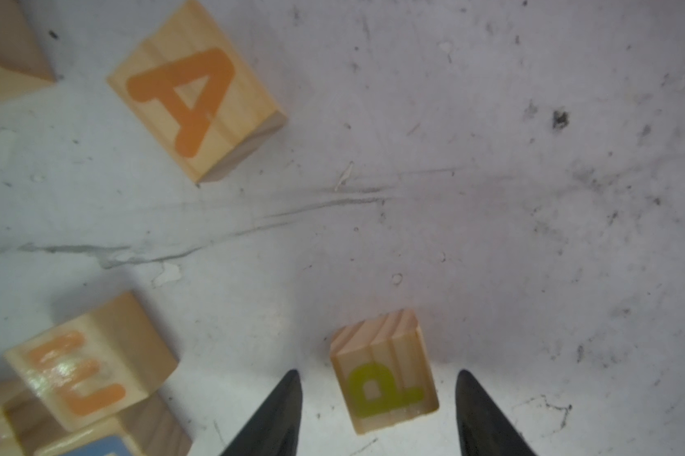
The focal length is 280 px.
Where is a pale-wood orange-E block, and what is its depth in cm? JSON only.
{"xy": [97, 362], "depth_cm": 8.3}
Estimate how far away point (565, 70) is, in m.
0.088
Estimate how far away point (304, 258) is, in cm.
9.4
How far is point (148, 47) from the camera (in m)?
0.067
